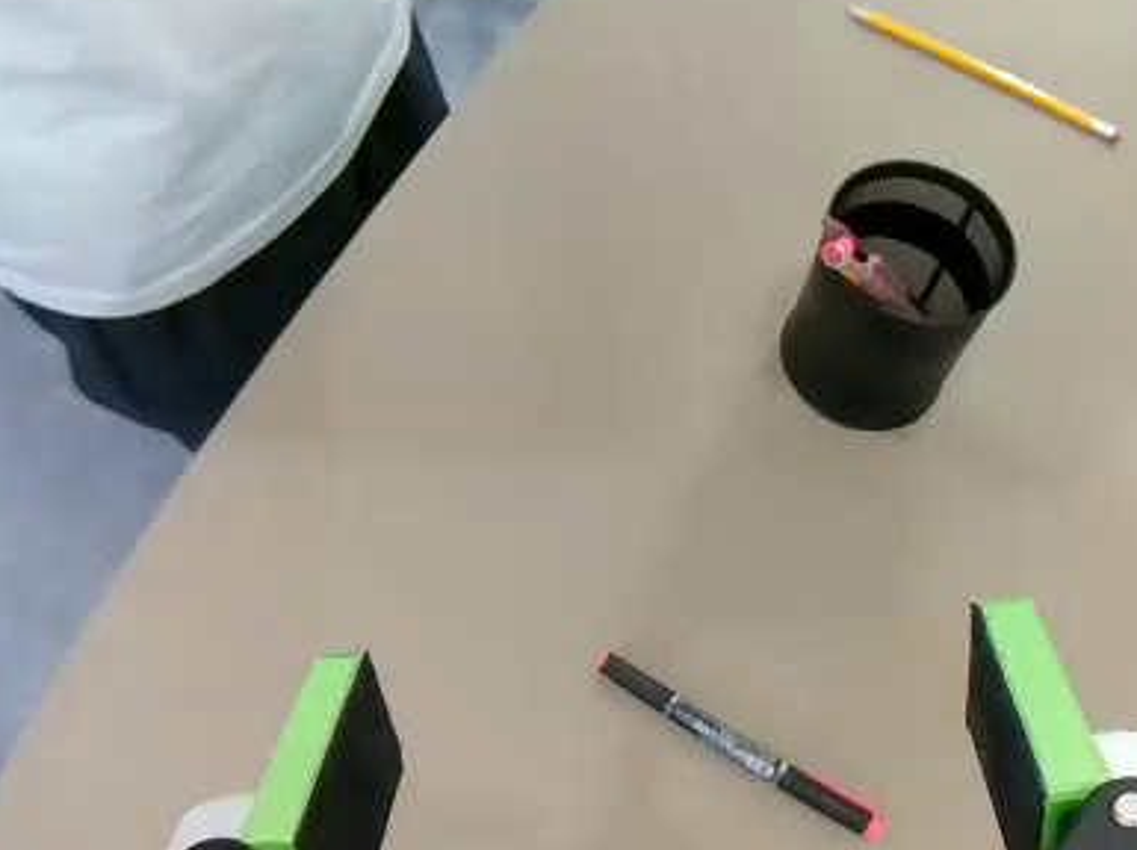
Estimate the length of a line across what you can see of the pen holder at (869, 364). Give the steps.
Actual size ≈ 12.5 cm
Edges: (812, 407), (961, 180)
Size in the image = sqrt((961 - 812)^2 + (407 - 180)^2) = 272 px
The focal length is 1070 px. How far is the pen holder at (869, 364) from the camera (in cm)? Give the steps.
Depth = focal length * actual size / size in the image = 1070 * 12.5 / 272 = 49.2 cm
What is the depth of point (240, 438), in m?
0.468
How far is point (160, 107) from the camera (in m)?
0.521
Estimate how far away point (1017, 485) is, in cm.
49.3
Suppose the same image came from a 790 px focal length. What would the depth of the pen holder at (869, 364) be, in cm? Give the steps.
Depth = focal length * actual size / size in the image = 790 * 12.5 / 272 = 36.3 cm
